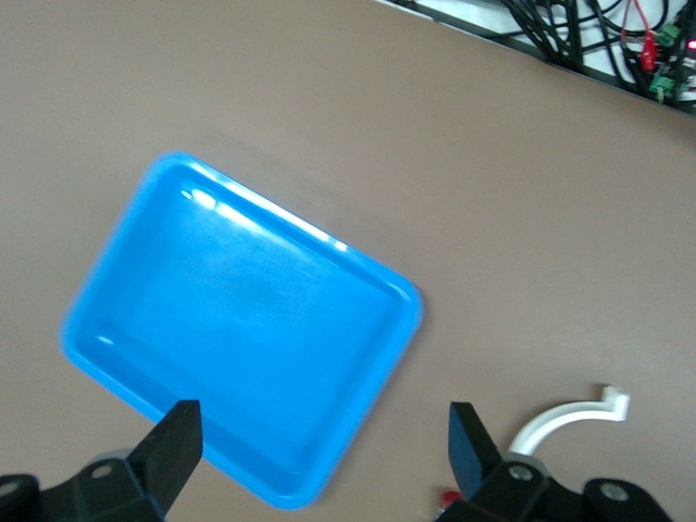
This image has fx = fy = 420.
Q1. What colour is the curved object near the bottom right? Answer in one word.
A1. White

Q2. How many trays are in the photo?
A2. There is one tray.

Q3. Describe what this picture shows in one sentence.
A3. A shallow blue tray lies on a plain beige surface, with black gripper parts and a curved white object near the bottom and some wiring in the top right corner.

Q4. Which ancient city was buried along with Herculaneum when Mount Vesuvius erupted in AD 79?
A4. The city of Pompeii was buried in that eruption.

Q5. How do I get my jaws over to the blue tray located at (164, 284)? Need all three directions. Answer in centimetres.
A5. The displacement from the fingertips to the blue tray located at (164, 284) in the end-effector frame is 20.2 centimetres to the left, 1.4 centimetres up and 31.4 centimetres forward.

